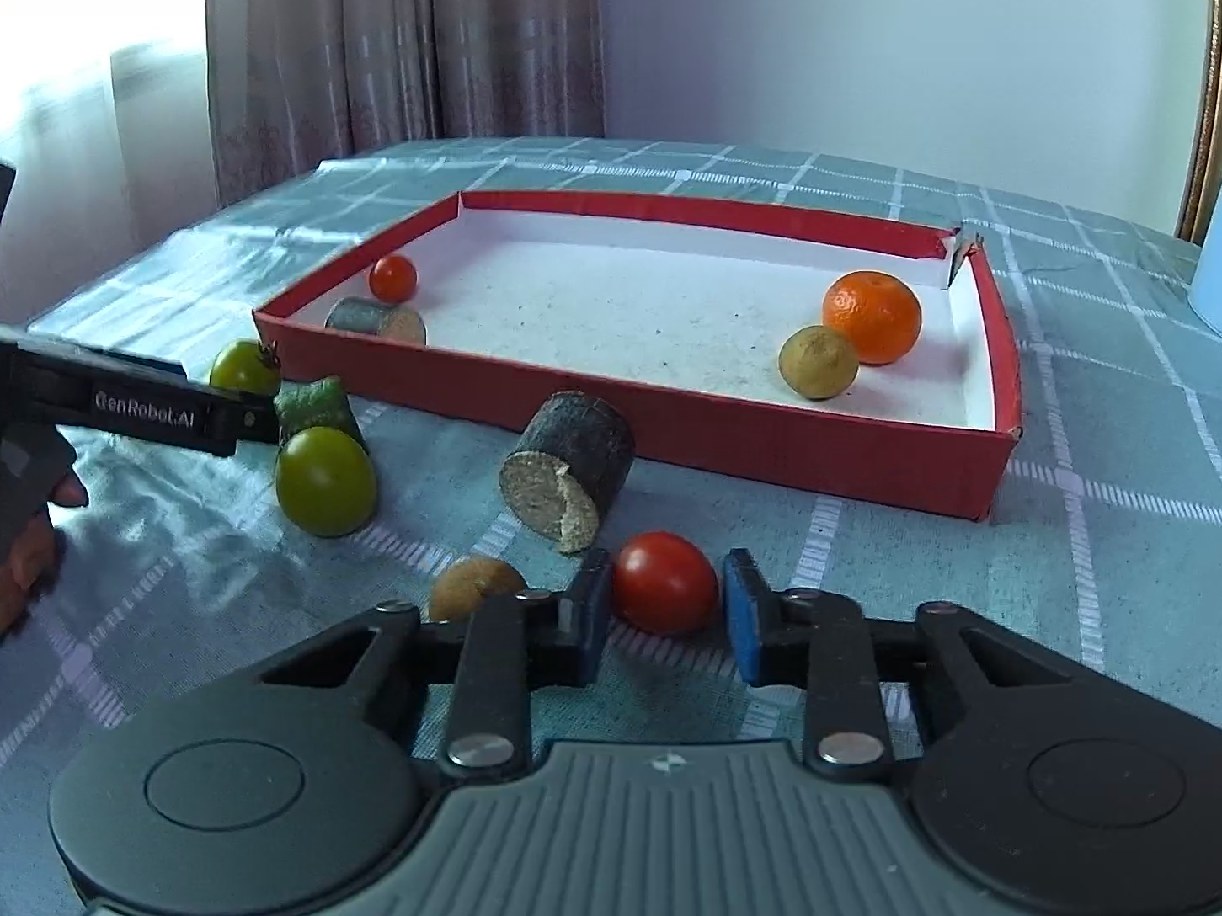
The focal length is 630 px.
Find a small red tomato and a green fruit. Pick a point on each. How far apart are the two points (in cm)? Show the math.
Small red tomato: pixel (666, 588), depth ≈ 13.1 cm
Green fruit: pixel (325, 475), depth ≈ 17.2 cm
Difference in the image plane ≈ 10.5 cm
Depth difference = 17.2 − 13.1 = 4.1 cm
Straight-line distance = √(difference in the image plane² + depth difference²) = √(10.5² + 4.1²) = 11.3 cm
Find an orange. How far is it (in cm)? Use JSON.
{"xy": [872, 307], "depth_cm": 24.6}
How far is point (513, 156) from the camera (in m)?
0.625
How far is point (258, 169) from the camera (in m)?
0.812
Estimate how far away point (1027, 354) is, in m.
0.274
